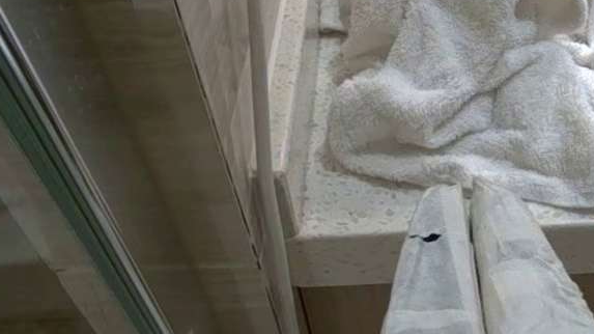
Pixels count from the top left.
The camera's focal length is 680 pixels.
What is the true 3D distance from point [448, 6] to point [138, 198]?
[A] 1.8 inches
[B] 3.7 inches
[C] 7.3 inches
C
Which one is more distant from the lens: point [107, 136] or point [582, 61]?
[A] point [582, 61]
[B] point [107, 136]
A
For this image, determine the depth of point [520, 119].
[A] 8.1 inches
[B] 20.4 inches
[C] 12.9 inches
C
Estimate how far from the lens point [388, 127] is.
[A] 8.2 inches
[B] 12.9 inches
B
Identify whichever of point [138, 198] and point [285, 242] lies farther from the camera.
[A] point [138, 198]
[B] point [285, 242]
B
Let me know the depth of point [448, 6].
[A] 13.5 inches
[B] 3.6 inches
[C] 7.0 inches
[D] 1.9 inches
A
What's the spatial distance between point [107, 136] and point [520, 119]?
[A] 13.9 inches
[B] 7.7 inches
B
